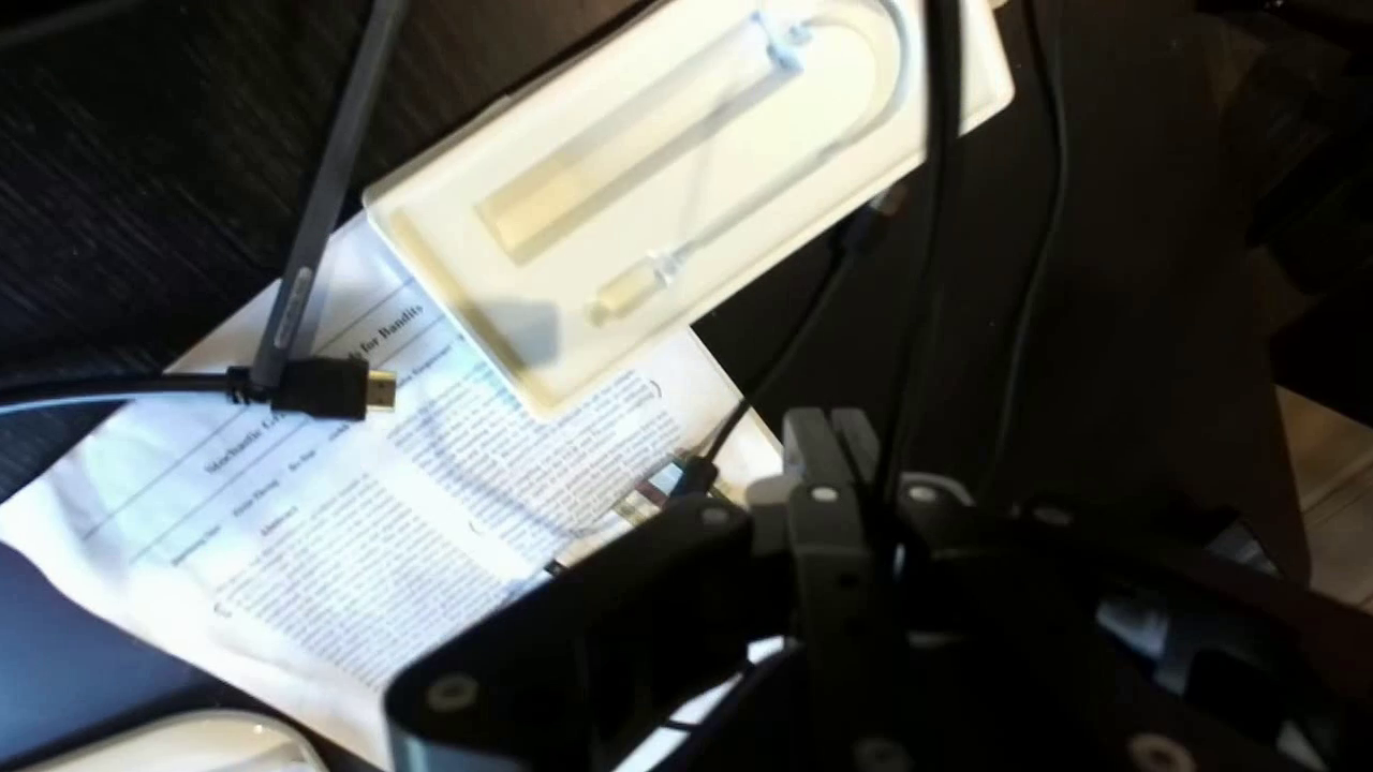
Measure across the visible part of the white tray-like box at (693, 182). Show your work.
Actual size: about 9.1 cm
Edge pixels: (599, 43), (757, 276)
Size in pixels = sqrt((757 - 599)^2 + (276 - 43)^2) = 282 px
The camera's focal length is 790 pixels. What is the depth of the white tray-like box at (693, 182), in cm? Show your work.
Depth = focal length * actual size / size in pixels = 790 * 9.1 / 282 = 25.5 cm
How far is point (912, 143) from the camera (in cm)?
28.2
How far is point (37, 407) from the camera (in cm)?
24.2
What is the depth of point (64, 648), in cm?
27.8
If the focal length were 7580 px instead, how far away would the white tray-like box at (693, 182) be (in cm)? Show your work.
Depth = focal length * actual size / size in pixels = 7580 * 9.1 / 282 = 244.6 cm
